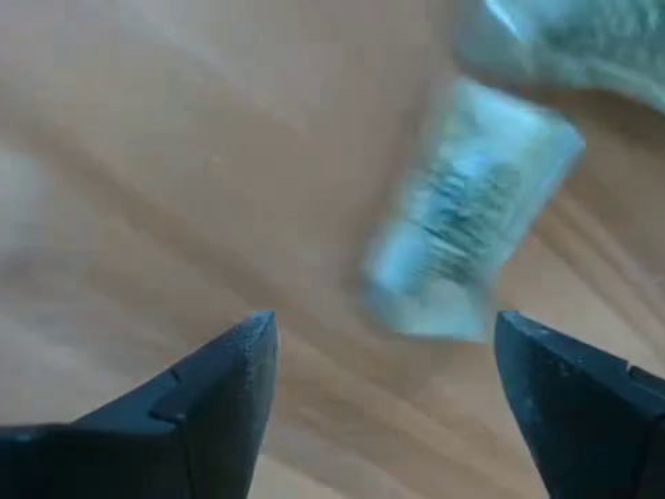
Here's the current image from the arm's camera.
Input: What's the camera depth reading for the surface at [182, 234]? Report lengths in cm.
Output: 11.9 centimeters.
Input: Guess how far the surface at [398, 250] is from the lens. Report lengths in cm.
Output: 11.4 centimeters.
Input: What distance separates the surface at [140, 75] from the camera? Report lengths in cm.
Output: 10.3 centimeters.
